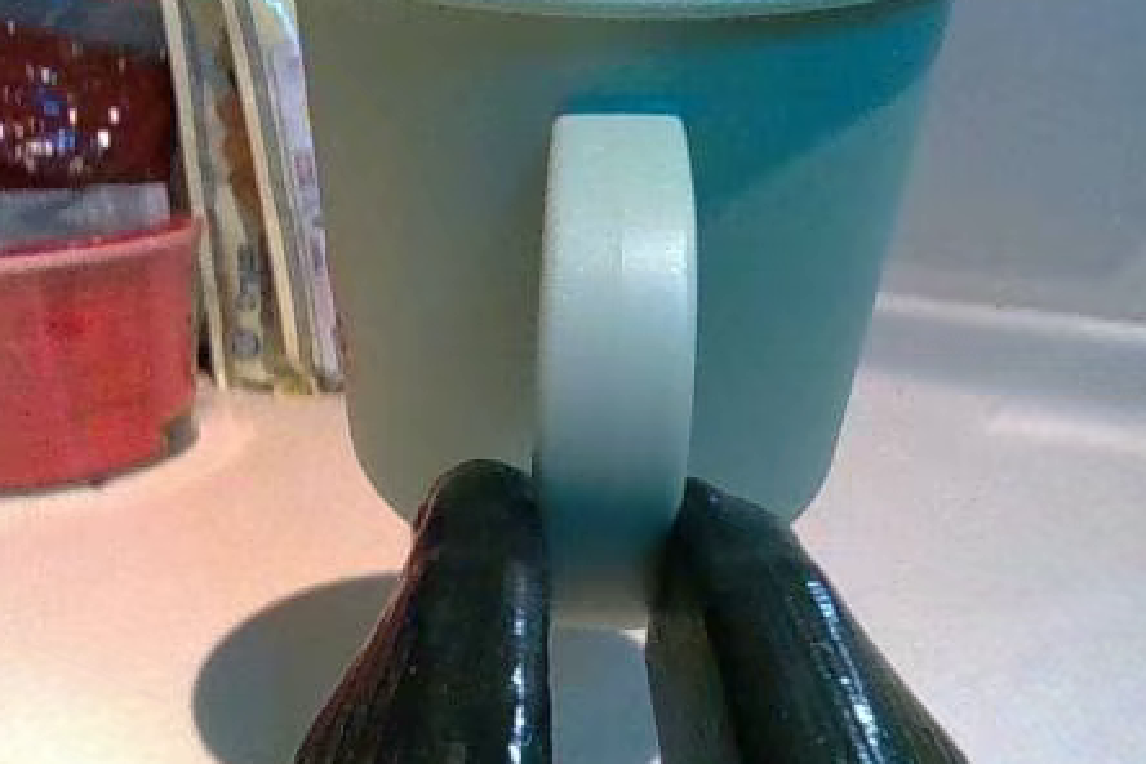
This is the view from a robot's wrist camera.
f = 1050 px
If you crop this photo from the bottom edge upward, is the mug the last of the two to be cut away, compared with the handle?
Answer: yes
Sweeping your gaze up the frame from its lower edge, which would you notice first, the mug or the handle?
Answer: the handle
